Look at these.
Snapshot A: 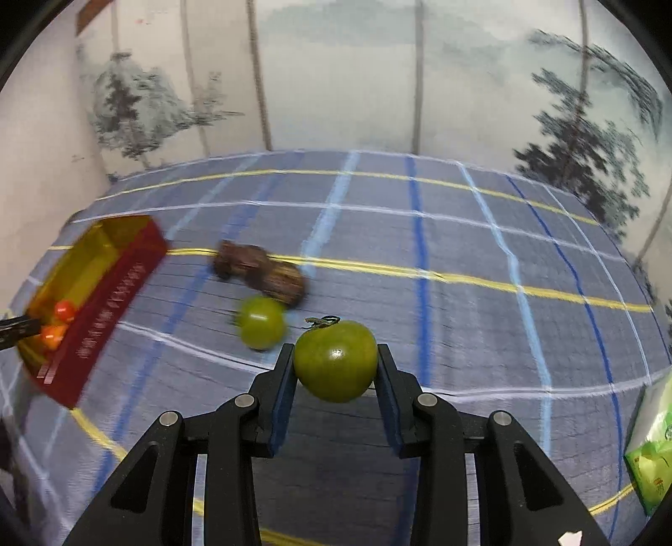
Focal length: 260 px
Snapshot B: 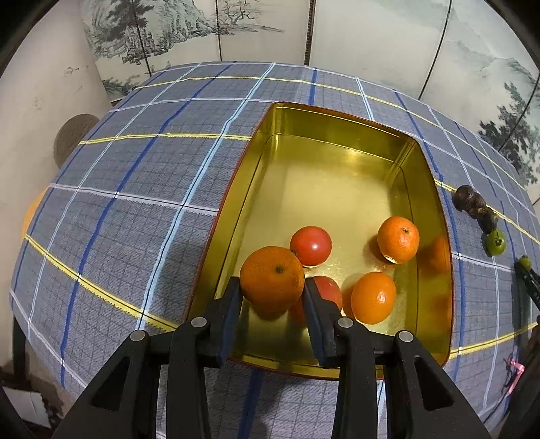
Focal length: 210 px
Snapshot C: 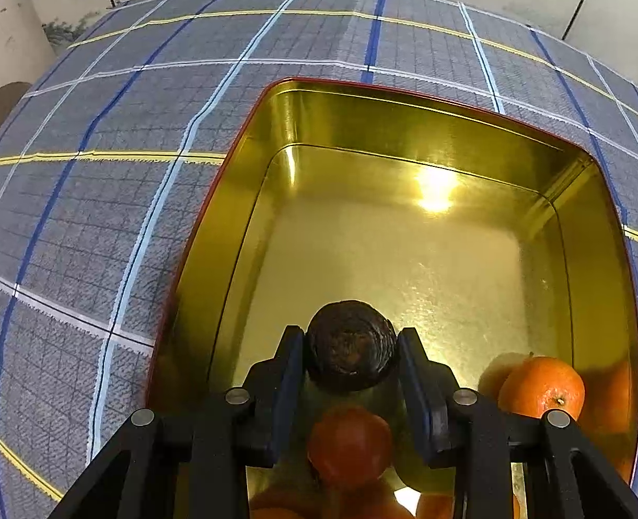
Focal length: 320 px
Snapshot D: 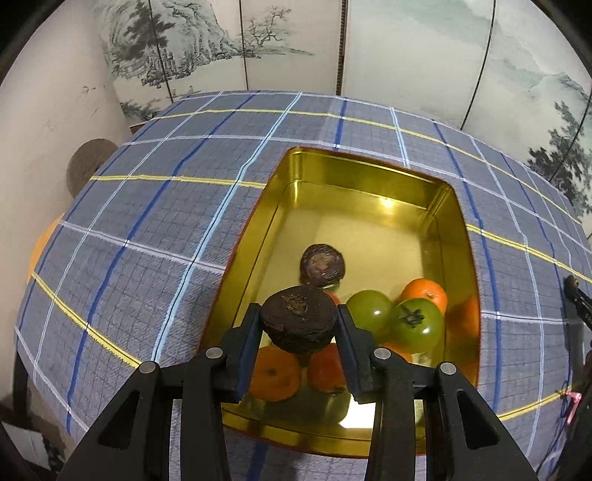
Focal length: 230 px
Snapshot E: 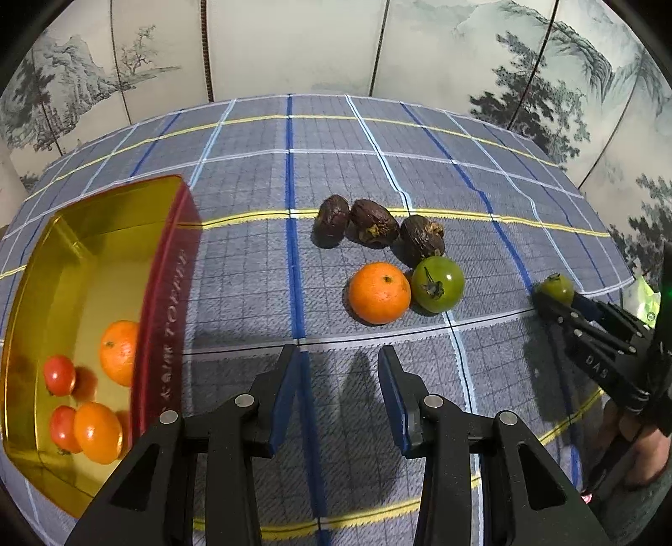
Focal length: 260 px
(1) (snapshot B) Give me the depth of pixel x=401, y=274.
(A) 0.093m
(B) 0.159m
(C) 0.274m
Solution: (B)
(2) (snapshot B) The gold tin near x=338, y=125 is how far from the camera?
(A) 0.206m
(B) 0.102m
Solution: (A)
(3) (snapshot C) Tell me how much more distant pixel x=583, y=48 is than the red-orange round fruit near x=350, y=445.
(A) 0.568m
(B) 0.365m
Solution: (B)
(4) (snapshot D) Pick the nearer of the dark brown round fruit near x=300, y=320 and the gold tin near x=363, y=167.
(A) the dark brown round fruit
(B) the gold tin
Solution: (A)
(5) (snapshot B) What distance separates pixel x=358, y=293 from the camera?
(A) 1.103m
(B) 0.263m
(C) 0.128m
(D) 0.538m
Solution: (C)
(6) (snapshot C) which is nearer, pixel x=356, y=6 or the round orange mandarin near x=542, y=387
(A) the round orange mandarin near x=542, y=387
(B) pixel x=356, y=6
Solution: (A)
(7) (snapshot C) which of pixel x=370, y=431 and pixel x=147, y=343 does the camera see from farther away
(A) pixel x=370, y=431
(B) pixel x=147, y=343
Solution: (B)
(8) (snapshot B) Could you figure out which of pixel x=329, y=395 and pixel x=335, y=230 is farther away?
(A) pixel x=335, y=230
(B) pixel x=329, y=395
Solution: (A)
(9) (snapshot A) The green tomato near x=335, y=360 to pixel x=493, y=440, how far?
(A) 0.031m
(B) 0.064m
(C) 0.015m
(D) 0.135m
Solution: (B)
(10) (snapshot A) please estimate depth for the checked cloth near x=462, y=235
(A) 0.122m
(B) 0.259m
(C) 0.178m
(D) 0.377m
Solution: (B)
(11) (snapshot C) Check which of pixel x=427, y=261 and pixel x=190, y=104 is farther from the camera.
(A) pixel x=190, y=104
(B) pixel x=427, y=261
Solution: (A)
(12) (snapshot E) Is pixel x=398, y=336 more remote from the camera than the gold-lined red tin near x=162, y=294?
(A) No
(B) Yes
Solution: (B)
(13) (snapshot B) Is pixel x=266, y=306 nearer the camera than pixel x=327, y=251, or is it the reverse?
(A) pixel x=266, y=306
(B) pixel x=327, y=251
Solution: (A)
